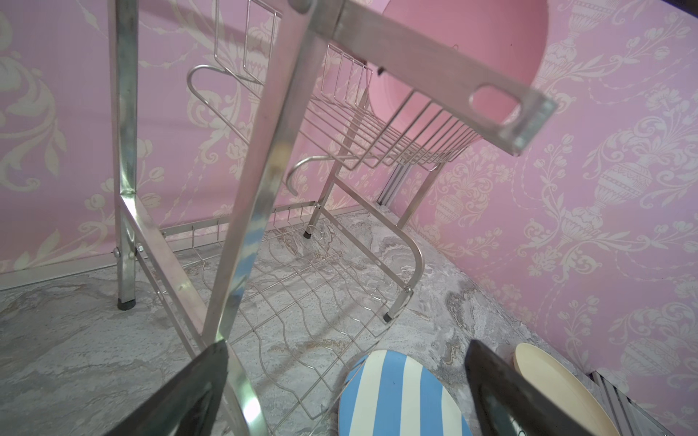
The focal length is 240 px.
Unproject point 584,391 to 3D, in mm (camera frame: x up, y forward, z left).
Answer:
(-350, 514, -502)

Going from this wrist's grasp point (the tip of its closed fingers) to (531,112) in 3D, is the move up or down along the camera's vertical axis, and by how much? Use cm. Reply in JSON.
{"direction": "up", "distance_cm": 7.3}

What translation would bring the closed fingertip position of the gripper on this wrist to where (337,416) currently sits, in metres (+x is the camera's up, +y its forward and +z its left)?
(-0.177, 0.200, 0.010)

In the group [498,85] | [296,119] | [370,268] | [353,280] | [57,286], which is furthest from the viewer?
[370,268]

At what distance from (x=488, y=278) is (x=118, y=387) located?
854 millimetres

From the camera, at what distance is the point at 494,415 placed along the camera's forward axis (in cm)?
8.1

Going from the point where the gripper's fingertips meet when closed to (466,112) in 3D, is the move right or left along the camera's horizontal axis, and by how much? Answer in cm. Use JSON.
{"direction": "right", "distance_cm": 3.2}

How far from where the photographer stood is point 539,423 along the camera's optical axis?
0.06 meters

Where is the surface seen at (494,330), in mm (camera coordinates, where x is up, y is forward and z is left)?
(-260, 584, -355)

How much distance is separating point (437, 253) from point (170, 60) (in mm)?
749

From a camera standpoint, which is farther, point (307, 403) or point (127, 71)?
point (307, 403)

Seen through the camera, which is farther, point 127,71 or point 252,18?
point 252,18

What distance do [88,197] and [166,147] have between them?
0.10 metres

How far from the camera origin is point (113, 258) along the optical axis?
32.2 cm

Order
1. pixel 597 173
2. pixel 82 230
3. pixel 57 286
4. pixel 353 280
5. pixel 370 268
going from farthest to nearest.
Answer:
pixel 597 173 → pixel 370 268 → pixel 353 280 → pixel 82 230 → pixel 57 286

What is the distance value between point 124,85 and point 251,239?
17.8 cm

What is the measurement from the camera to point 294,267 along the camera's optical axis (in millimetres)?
452

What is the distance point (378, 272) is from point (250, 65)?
43.7 centimetres

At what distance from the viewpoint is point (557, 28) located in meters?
0.61

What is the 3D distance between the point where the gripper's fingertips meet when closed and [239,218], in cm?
6.4

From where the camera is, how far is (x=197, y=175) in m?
0.36

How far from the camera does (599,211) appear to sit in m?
0.60

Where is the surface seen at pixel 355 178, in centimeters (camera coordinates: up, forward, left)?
(9.6, 71.3, -2.7)

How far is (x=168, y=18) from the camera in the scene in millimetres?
247

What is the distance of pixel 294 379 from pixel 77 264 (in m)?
0.29

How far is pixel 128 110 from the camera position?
19.1 cm

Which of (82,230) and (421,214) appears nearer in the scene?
(82,230)
